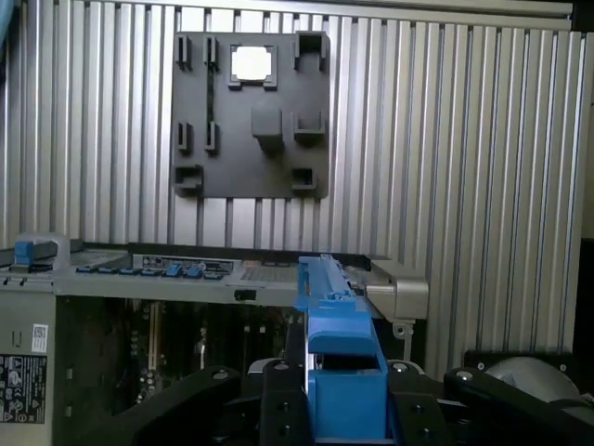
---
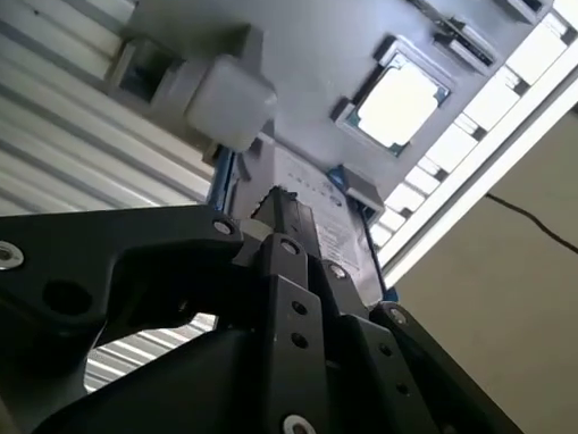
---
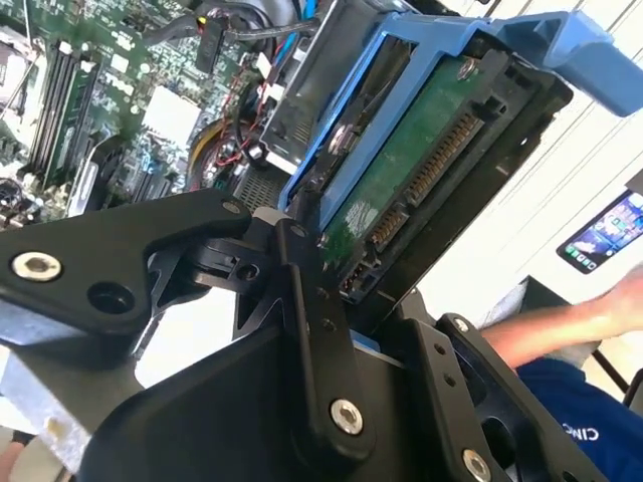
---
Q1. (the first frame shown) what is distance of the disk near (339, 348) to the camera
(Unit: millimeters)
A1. I'd say 113 millimetres.

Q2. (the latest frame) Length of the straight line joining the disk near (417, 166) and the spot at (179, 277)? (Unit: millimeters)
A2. Straight line: 68 millimetres.

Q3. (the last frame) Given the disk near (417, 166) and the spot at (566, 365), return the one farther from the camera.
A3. The spot at (566, 365) is farther.

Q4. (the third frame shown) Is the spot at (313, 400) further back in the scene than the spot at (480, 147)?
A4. No

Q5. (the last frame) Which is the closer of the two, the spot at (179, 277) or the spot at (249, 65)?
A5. Should be the spot at (179, 277).

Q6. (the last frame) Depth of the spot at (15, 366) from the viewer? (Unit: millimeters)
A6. It's about 61 millimetres away.

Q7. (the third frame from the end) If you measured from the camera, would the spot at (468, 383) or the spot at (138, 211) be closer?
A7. It's the spot at (468, 383).

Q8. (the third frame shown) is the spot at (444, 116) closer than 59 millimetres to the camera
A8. No

